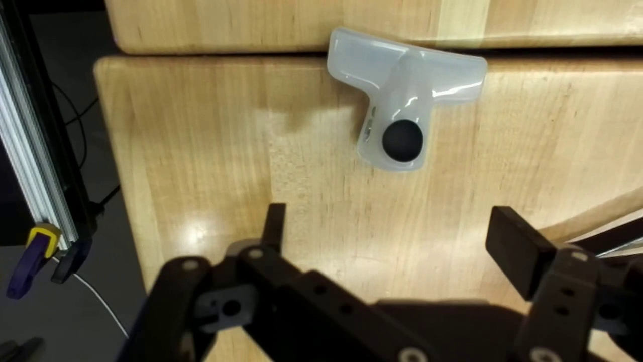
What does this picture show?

A black gripper is held over a light wooden surface where a translucent whitish object with a black spot is lying, with a metal bar and a purple and yellow clamp off to the left.

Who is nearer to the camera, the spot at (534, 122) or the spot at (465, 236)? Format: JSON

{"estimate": "spot at (534, 122)"}

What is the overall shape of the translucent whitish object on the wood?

Roughly a T shape

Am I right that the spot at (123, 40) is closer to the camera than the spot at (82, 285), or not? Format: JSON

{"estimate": true}

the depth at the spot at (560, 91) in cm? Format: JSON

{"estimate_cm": 21.8}

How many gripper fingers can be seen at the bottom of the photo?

Two

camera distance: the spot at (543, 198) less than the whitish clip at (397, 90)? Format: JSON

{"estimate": false}

